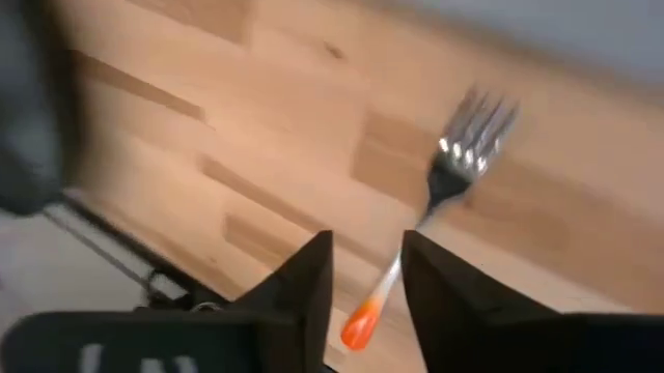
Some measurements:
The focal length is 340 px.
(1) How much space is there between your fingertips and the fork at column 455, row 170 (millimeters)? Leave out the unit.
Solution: 68
